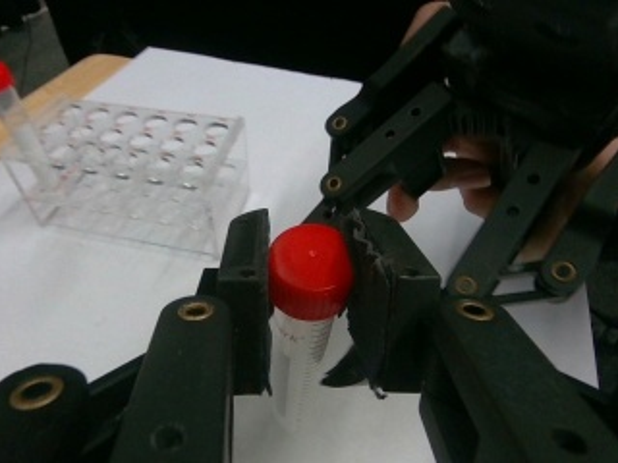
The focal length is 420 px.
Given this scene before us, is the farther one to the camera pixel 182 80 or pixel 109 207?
pixel 182 80

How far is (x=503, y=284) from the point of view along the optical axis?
0.399 feet

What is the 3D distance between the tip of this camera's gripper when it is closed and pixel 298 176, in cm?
26.5

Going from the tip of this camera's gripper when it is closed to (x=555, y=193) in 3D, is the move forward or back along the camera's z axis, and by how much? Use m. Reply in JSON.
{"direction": "forward", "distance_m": 0.018}

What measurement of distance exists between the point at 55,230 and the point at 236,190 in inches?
5.86

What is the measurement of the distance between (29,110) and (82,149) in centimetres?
26.9

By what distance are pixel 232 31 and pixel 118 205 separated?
0.948 metres

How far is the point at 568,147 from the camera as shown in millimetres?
121

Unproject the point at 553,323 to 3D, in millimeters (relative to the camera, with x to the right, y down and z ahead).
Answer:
(156, 59, 284)

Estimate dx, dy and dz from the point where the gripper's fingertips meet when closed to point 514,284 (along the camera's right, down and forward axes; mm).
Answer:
(57, 7, 7)

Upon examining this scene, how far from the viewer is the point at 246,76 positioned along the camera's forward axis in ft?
1.617

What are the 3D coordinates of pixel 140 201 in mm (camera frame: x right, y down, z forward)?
(-115, -20, 274)

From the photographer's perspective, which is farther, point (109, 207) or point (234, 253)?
point (109, 207)

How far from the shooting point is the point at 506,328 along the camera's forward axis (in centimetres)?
6.7

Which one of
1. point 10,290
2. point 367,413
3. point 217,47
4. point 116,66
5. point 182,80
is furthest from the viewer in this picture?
point 217,47

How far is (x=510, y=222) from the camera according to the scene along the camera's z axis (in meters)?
0.120

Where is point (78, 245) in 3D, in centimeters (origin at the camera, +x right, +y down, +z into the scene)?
(-17.7, 1.1, 30.6)

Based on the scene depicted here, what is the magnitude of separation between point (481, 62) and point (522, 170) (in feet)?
0.118

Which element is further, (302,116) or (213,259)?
(302,116)

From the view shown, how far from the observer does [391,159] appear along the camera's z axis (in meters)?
0.145

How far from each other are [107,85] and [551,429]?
53.4 centimetres

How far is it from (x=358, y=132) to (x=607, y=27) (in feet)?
0.234

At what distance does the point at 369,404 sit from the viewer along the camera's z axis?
24.0 cm

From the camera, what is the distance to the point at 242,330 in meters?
0.074

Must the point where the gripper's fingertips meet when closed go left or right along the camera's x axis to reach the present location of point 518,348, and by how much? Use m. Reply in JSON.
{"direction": "right", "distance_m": 0.031}

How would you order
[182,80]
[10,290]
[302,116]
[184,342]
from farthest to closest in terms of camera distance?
[182,80] > [302,116] > [10,290] > [184,342]

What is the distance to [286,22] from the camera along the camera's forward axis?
0.954 m
